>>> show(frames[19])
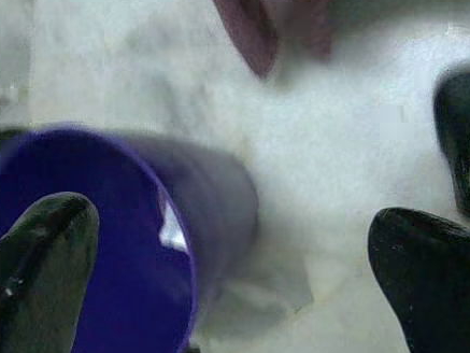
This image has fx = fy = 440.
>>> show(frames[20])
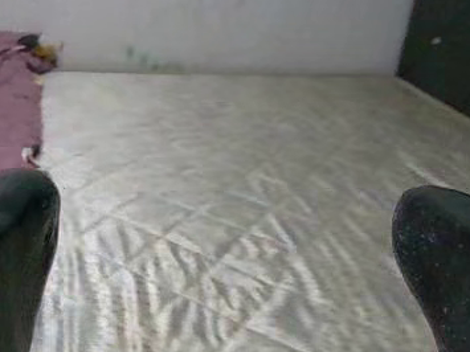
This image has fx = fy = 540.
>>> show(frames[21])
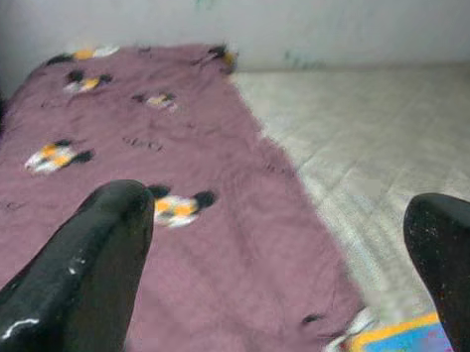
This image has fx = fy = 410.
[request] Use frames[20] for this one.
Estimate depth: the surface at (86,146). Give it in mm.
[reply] Roughly 1043 mm from the viewpoint.
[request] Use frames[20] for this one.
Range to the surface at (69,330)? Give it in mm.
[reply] 623 mm from the camera.
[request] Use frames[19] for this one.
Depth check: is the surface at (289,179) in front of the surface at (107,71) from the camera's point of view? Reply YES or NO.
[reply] YES
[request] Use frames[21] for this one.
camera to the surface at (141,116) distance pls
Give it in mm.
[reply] The depth is 1026 mm.
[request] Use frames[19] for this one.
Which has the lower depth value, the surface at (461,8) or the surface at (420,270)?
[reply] The nearer one is the surface at (420,270).
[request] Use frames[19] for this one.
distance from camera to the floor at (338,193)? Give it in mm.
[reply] Somewhere near 615 mm.
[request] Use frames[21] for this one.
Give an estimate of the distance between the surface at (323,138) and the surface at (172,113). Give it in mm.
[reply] Best guess: 387 mm.
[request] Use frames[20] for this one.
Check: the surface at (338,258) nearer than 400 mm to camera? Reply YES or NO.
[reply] NO
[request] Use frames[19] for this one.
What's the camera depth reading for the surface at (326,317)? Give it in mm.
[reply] It's 638 mm away.
